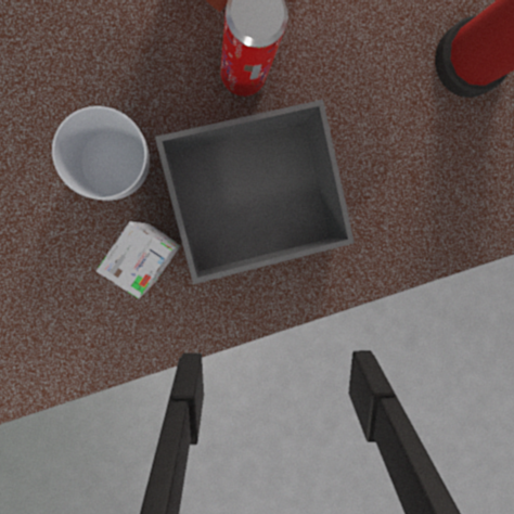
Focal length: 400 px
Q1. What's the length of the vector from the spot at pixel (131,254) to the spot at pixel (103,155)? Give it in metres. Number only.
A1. 0.16

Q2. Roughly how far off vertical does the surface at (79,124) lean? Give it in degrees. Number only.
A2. 5

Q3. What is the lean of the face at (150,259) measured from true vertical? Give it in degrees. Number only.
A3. 90

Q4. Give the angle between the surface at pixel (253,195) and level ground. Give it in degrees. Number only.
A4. 0

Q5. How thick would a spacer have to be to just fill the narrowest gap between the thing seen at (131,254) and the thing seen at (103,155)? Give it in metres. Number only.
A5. 0.03

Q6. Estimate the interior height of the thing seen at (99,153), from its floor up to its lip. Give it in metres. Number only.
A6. 0.06

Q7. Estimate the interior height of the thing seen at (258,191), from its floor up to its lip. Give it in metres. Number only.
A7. 0.06

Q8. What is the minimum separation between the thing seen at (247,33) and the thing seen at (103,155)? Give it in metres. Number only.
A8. 0.11

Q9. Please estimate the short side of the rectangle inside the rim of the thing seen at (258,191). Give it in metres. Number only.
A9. 0.14

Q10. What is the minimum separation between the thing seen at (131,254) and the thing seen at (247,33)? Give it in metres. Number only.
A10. 0.18

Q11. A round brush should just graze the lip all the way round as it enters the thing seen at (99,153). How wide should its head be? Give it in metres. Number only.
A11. 0.09

